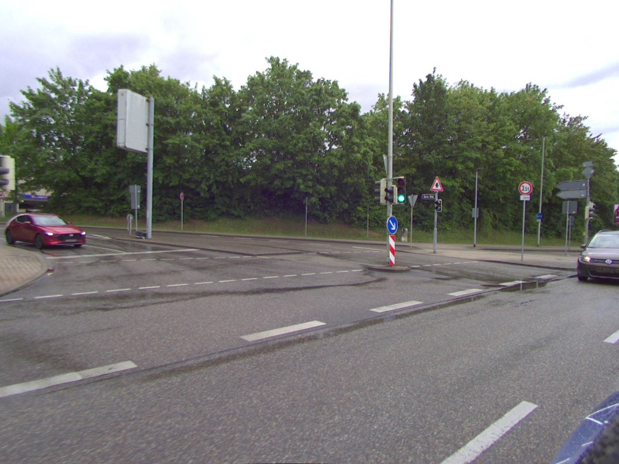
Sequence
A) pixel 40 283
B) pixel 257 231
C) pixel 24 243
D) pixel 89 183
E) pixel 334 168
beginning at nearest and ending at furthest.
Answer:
pixel 40 283 → pixel 24 243 → pixel 334 168 → pixel 257 231 → pixel 89 183

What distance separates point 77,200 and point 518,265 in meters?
36.8

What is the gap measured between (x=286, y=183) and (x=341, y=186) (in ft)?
20.8

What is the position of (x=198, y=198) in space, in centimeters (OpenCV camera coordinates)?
(-1015, -296, 3448)

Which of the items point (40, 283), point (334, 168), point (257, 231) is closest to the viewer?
point (40, 283)

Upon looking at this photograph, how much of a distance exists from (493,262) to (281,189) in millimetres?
20551

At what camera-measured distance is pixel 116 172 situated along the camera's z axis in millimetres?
34248

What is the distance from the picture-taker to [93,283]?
359 inches

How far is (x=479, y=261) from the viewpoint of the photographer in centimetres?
1706

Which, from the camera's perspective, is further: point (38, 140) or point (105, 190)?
point (38, 140)

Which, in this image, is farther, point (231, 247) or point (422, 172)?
point (422, 172)

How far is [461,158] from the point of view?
35979 mm

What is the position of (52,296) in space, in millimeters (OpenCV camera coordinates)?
(-5155, 1256, 7453)

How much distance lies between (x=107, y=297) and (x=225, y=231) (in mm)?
24610

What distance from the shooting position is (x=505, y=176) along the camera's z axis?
4274 centimetres

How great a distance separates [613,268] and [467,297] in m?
6.12

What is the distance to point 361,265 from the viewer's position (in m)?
14.0

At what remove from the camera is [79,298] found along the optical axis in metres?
7.46

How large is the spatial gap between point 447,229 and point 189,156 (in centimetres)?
2550

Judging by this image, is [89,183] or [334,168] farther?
[89,183]

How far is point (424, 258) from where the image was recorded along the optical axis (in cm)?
1716

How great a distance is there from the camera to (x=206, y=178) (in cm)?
3286

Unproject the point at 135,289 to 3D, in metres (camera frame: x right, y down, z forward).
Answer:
(-3.91, 1.25, 8.45)
